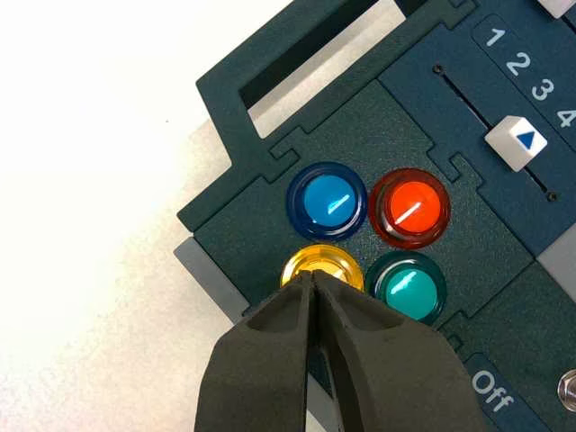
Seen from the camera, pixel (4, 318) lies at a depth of 23.6 centimeters.
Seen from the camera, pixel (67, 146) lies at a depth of 24.2 centimeters.
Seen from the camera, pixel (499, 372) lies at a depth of 15.5 centimeters.
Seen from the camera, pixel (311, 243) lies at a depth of 15.6 centimeters.
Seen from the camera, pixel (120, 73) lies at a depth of 24.5 centimeters.
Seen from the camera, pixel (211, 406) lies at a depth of 6.9 centimeters.
